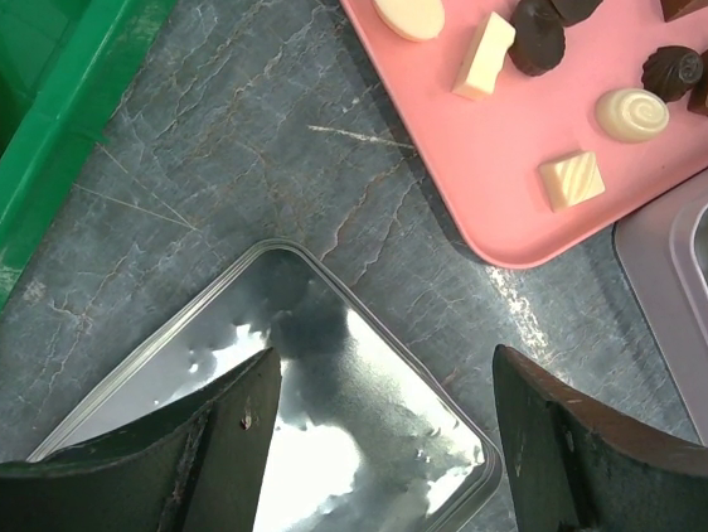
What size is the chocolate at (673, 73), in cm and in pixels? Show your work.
Real size ≈ 2.7 cm
Opposite edges: (654, 54), (690, 89)
Size in pixels = √((690 - 654)² + (89 - 54)²) = 50 px
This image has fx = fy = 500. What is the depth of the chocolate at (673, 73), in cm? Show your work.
Depth = focal length · real size / size in pixels = 500 · 2.7 / 50 = 27.0 cm
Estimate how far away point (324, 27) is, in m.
0.24
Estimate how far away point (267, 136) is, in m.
0.24
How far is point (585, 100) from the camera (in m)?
0.26
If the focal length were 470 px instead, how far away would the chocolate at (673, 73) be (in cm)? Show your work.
Depth = focal length · real size / size in pixels = 470 · 2.7 / 50 = 25.4 cm
